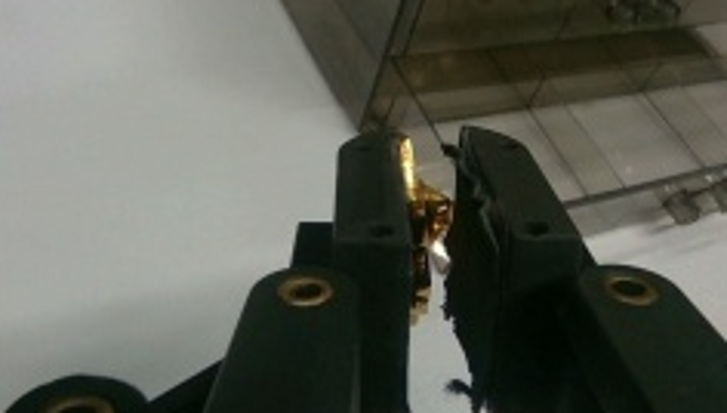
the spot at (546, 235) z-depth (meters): 0.077
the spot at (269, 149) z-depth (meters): 0.245
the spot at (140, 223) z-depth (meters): 0.213
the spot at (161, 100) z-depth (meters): 0.246
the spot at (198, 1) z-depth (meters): 0.286
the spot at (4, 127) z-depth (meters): 0.222
